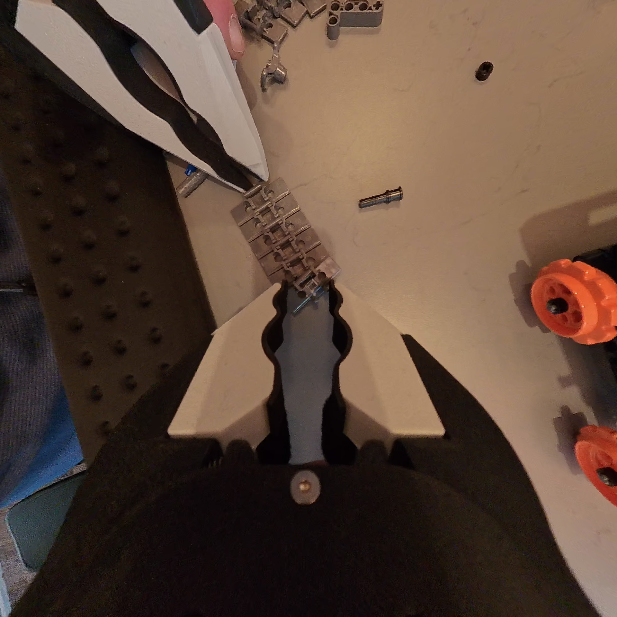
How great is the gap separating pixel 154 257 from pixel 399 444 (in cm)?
15.3

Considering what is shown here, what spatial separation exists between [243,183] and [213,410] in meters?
0.135

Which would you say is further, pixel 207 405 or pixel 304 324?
pixel 304 324

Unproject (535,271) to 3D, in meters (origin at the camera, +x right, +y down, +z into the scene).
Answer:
(0.125, -0.020, 0.142)

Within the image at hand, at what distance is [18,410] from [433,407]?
27.6 centimetres

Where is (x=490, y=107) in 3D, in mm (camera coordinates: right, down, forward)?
(102, -113, 146)

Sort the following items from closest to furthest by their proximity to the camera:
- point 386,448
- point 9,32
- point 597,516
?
point 386,448 → point 9,32 → point 597,516

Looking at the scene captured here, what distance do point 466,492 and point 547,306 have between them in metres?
0.116

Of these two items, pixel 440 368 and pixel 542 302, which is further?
pixel 542 302

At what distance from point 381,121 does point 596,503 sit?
0.241 m

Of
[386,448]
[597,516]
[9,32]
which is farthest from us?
[597,516]

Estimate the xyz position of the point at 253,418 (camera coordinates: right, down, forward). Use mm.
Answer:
(-14, 28, 67)

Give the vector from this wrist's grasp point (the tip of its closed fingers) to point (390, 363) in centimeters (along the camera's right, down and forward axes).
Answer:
(2.5, 3.2, -7.1)

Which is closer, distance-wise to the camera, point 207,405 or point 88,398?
point 207,405

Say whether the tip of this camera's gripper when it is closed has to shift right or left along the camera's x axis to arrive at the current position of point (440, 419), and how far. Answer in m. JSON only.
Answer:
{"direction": "right", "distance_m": 0.033}

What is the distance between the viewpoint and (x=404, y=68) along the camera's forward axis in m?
0.152

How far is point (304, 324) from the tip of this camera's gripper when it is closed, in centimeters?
2.5

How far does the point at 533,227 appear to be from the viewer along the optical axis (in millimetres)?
143

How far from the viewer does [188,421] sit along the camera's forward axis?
0.212 feet

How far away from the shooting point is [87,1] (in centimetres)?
9.8

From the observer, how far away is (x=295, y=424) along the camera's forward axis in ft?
0.518

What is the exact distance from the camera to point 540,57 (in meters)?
0.143

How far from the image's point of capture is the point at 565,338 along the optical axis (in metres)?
0.140

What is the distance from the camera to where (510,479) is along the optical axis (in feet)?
0.178

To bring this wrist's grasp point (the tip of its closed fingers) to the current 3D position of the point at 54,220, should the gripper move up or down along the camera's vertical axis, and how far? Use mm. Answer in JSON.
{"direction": "up", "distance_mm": 38}

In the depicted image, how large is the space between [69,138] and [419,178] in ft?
0.682

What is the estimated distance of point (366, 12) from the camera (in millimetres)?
147
